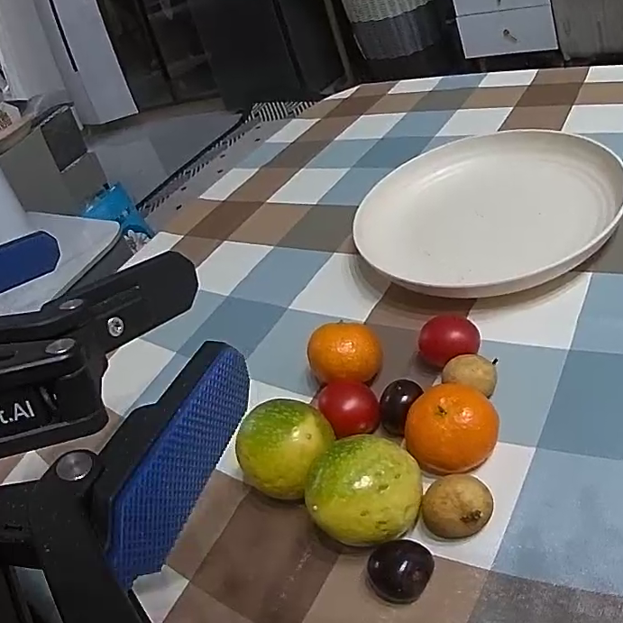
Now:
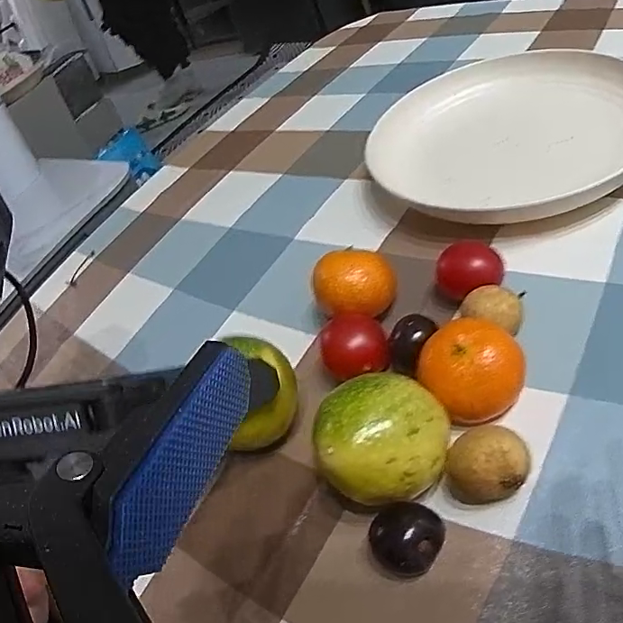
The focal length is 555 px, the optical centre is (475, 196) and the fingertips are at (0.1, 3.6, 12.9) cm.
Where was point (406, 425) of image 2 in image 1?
[377, 483]
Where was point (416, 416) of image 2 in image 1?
[384, 474]
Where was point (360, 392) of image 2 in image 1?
[348, 451]
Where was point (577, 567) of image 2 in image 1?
[546, 592]
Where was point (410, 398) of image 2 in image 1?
[381, 458]
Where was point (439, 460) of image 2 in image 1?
[411, 508]
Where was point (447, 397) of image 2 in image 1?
[429, 451]
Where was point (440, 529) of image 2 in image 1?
[429, 562]
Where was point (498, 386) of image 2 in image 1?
[475, 440]
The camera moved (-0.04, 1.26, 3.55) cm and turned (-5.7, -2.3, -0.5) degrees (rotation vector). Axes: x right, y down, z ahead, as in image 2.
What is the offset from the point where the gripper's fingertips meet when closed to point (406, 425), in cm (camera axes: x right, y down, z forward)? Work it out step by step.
Same point in image 1: (377, 483)
Lens distortion: too large to triangulate
Estimated depth ≈ 17.1 cm
Right of the camera ≈ -2.3 cm
Down from the camera ≈ 7.6 cm
From the fingertips = (right, down, depth) - fingertips = (-2.3, 7.6, 17.1) - (0.1, 3.6, 12.9) = (-2.4, 4.0, 4.2) cm
Between the fingers? no
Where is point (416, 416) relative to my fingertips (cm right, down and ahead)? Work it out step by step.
Same point in image 1: (384, 474)
Lens distortion: too large to triangulate
Estimated depth ≈ 17.6 cm
Right of the camera ≈ -2.0 cm
Down from the camera ≈ 7.4 cm
From the fingertips = (right, down, depth) - fingertips = (-2.0, 7.4, 17.6) - (0.1, 3.6, 12.9) = (-2.1, 3.8, 4.7) cm
Between the fingers? no
